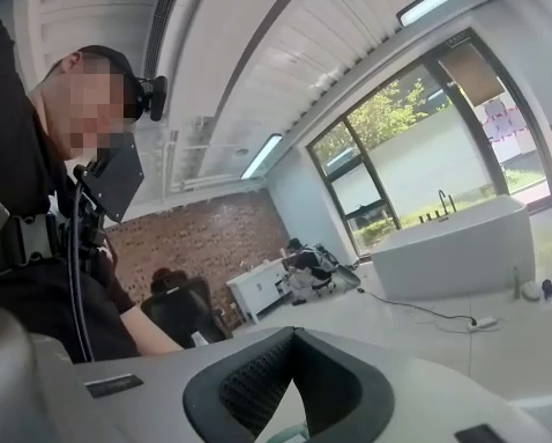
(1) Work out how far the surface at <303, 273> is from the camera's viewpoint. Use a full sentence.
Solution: From the lens, the surface at <303, 273> is about 441.4 centimetres away.
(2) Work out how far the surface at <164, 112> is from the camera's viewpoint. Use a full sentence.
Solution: From the lens, the surface at <164, 112> is about 246.3 centimetres away.
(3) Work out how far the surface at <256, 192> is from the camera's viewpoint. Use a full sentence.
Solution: From the lens, the surface at <256, 192> is about 712.6 centimetres away.
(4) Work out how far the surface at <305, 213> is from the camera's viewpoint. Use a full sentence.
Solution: From the lens, the surface at <305, 213> is about 616.2 centimetres away.
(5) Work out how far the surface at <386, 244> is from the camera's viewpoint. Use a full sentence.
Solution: From the lens, the surface at <386, 244> is about 258.3 centimetres away.
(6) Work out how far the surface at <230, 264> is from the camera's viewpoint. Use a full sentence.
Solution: From the lens, the surface at <230, 264> is about 549.4 centimetres away.
